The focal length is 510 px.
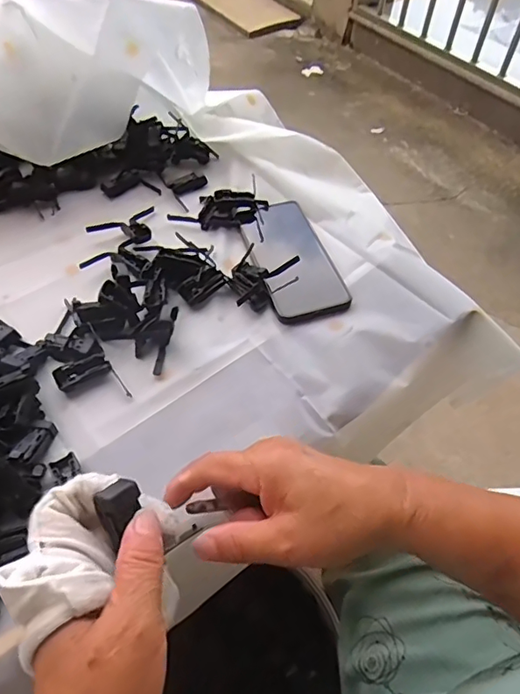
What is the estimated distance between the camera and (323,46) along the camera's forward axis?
2.051 m

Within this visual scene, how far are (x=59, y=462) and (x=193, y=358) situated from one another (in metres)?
0.142

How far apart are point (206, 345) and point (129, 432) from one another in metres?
0.106

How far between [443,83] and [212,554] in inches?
74.53

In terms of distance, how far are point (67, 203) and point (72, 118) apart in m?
0.095

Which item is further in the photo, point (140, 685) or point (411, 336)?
point (411, 336)

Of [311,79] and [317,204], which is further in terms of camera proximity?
[311,79]

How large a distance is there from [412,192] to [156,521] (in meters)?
1.526

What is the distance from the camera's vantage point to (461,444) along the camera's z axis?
96.9 cm

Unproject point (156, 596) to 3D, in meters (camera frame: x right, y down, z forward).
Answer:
(-0.047, 0.113, 0.231)

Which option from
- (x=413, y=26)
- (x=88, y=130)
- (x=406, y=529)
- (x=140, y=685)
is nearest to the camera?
(x=140, y=685)

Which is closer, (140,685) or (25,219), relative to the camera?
(140,685)

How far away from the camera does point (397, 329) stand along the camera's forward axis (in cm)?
48.1

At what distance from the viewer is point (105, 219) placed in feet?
1.883

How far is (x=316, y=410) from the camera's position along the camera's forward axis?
434 mm

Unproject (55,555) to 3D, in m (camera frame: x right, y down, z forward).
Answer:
(-0.096, 0.098, 0.238)

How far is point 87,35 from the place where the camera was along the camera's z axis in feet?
1.812

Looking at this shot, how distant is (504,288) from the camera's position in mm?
1265

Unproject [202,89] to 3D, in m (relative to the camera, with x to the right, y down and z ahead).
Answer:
(-0.073, -0.329, 0.650)

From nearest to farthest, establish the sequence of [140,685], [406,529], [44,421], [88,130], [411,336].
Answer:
[140,685] < [406,529] < [44,421] < [411,336] < [88,130]

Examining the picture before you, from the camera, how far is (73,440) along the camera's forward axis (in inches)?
16.40

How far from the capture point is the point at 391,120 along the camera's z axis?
5.624 ft

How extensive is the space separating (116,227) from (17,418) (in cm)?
25.1
